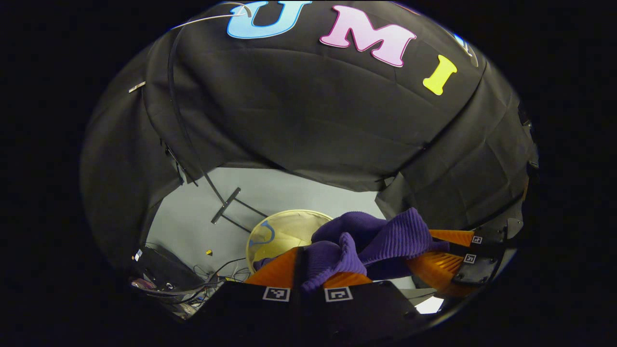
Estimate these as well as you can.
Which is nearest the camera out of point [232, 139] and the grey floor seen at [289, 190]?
point [232, 139]

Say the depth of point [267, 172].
around 0.970 m

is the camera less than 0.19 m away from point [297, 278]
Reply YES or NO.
YES

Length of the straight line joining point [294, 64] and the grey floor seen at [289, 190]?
around 0.743 m

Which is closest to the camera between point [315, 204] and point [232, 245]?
point [232, 245]

